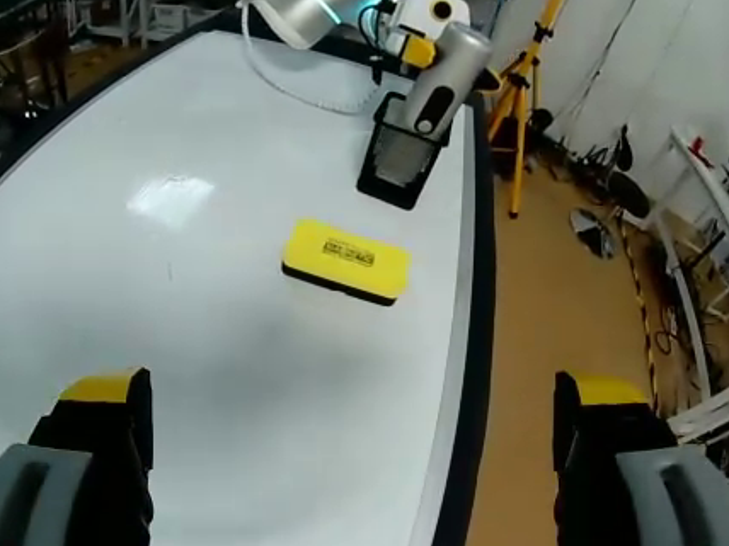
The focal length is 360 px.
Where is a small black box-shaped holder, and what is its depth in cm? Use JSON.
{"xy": [399, 165], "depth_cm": 37.5}
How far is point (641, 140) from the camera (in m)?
2.075
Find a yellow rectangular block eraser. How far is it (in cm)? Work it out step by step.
Pixel: (344, 261)
Opposite edges: (287, 242), (405, 280)
Apparent span = √((405 - 287)² + (280 - 242)²) = 124 px
Physical span ≈ 10.8 cm
Distance from the camera = focal length × physical span / apparent span = 360 × 10.8 / 124 = 31.4 cm
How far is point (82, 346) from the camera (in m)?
0.222
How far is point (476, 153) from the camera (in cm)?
53.1
